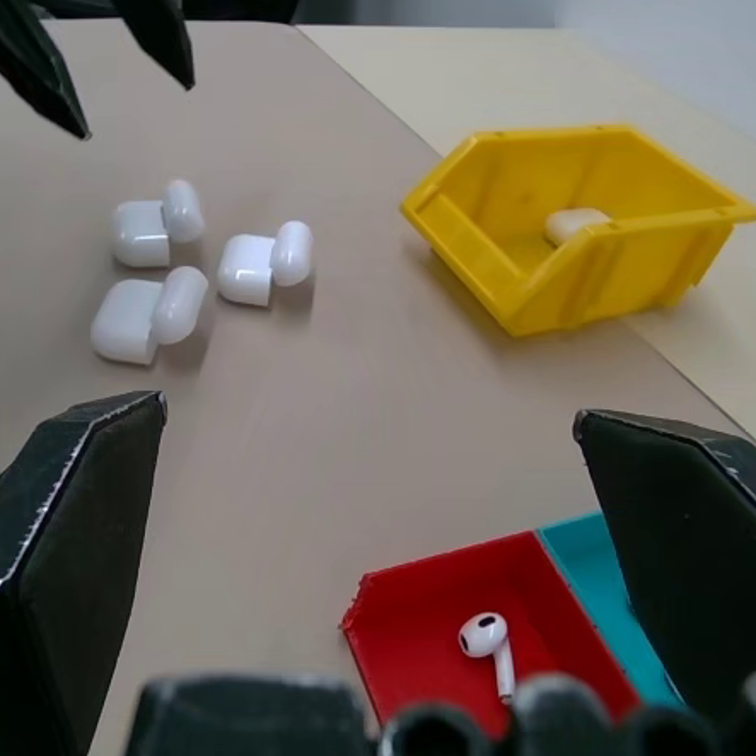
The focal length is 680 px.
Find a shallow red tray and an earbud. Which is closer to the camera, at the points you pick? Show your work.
Shallow red tray: at (407, 615), depth ≈ 23.7 cm
Earbud: at (144, 224), depth ≈ 36.8 cm
Compare the depths: 23.7 < 36.8
Answer: shallow red tray
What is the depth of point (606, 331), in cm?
39.0
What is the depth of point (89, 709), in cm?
6.8
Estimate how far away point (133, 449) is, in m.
0.084
